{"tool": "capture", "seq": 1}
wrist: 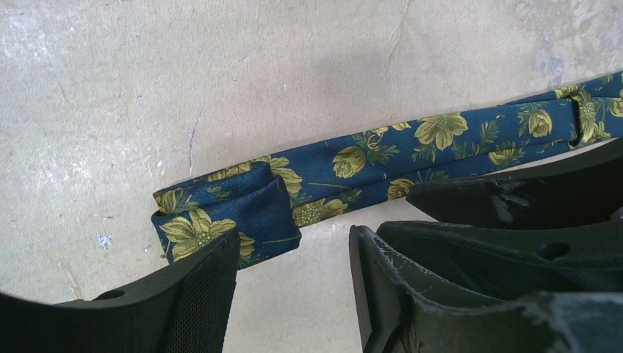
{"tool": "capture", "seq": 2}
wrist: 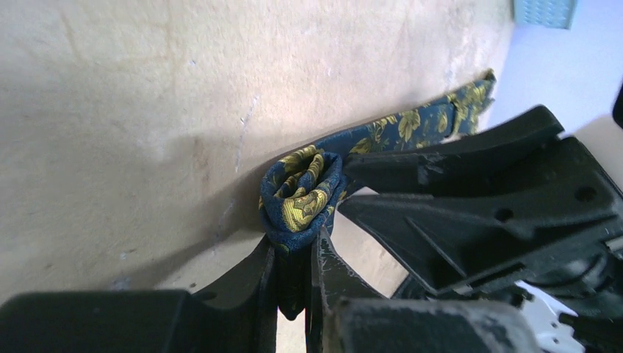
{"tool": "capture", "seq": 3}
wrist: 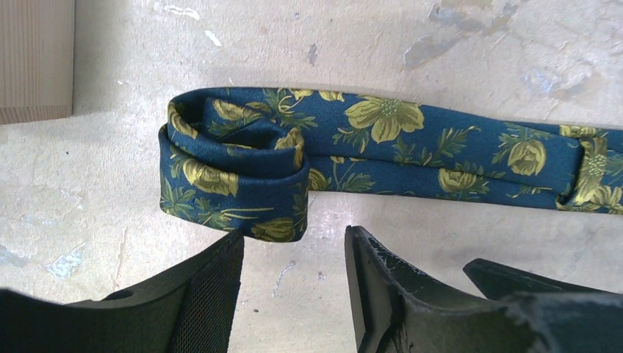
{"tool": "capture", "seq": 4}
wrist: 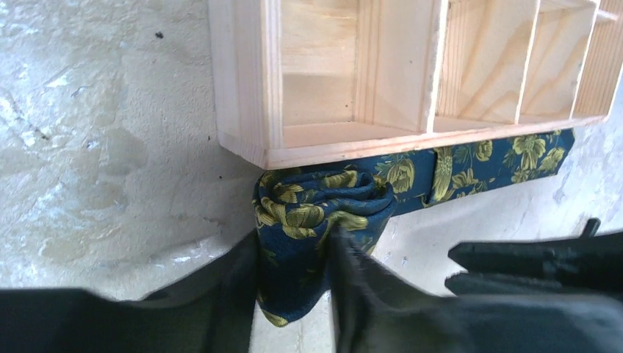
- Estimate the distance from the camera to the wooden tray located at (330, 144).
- 113 mm
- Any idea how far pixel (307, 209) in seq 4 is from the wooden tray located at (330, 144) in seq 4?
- 28 mm
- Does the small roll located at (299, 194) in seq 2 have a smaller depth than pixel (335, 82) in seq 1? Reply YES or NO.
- YES
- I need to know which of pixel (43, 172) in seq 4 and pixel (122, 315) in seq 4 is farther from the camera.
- Pixel (43, 172) in seq 4
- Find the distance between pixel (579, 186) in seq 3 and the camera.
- 190 mm
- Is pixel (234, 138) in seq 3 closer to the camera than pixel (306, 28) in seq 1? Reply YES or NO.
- YES
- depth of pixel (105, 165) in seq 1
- 174 mm
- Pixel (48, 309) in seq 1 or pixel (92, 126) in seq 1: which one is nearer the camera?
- Pixel (48, 309) in seq 1
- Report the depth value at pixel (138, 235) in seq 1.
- 184 mm
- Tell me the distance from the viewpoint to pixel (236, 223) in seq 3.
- 142 mm
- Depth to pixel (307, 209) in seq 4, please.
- 123 mm
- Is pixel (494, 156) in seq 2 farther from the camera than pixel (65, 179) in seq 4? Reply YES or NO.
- YES
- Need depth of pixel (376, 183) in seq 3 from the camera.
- 187 mm
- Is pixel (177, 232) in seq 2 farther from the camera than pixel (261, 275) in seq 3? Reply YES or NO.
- NO
